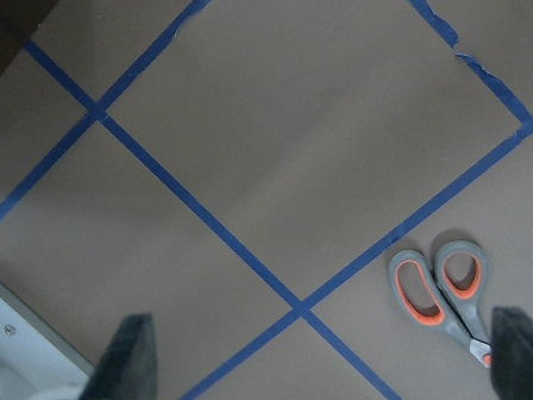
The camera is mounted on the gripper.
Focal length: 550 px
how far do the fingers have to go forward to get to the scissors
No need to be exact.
273 mm ahead.

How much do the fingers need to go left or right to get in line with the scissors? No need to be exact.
Roughly 128 mm to the right.

